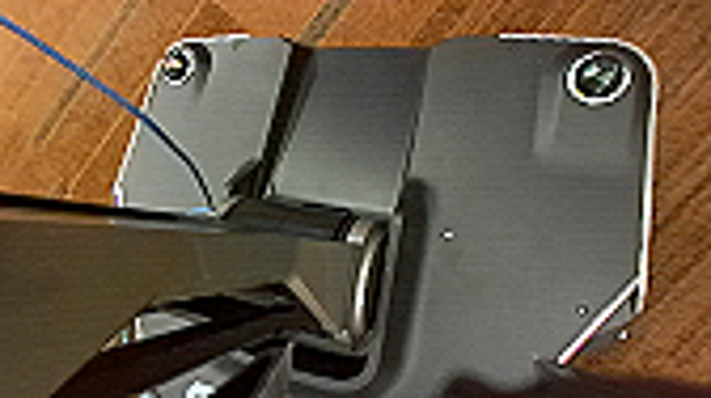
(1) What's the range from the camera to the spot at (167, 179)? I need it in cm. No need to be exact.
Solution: 53 cm
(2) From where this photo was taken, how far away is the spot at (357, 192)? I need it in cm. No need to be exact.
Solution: 46 cm
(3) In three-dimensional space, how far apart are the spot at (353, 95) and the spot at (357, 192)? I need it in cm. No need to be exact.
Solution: 14 cm
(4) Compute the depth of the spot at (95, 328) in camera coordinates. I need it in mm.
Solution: 141 mm
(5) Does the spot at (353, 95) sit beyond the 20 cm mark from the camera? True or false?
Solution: true
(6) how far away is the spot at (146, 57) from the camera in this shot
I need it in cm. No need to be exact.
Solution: 92 cm
